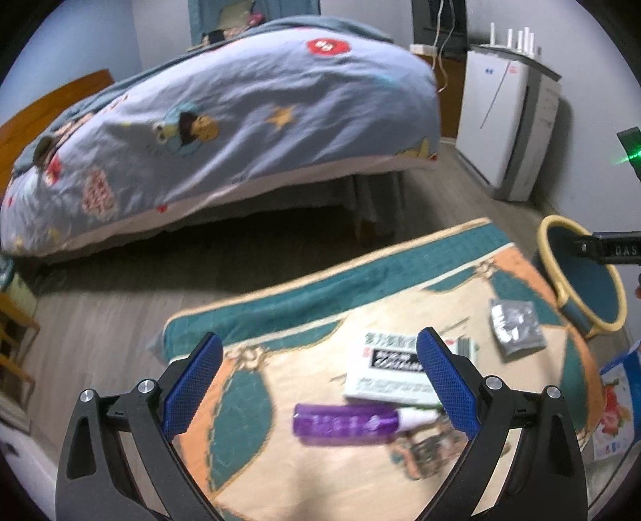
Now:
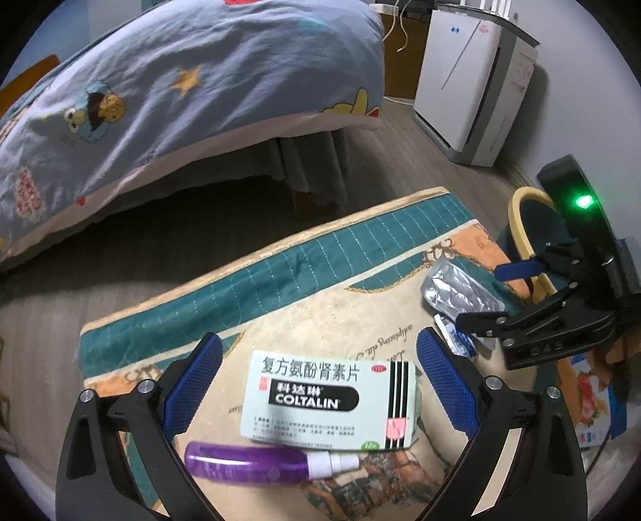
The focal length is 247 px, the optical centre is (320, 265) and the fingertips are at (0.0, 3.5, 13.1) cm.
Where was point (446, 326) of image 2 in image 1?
[494, 320]
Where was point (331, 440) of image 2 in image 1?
[417, 395]
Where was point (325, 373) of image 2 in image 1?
[412, 344]
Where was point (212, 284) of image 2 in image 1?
[318, 282]
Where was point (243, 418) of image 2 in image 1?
[347, 381]
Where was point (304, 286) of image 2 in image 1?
[390, 287]
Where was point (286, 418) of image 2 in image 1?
[384, 378]
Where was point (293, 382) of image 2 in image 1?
[390, 351]
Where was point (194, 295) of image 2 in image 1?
[303, 289]
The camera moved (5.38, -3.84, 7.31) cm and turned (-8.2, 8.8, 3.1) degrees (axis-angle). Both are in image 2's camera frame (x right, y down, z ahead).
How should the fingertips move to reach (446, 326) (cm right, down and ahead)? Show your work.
In image 1: (494, 320)
Lens distortion: too large to triangulate
Depth by eye: about 19.9 cm
Right of the camera: about 11.4 cm
Down from the camera: about 5.5 cm
Offset = (right, down, depth) - fingertips = (11.4, 5.5, 19.9) - (0.0, 3.5, 13.1) = (11.4, 2.0, 6.8) cm
Between the fingers? no
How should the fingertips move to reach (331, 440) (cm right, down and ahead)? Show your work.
In image 1: (417, 395)
Lens distortion: too large to triangulate
Depth by eye: about 14.3 cm
Right of the camera: about 0.7 cm
Down from the camera: about 12.5 cm
Offset = (right, down, depth) - fingertips = (0.7, 12.5, 14.3) - (0.0, 3.5, 13.1) = (0.7, 9.0, 1.2) cm
Between the fingers? no
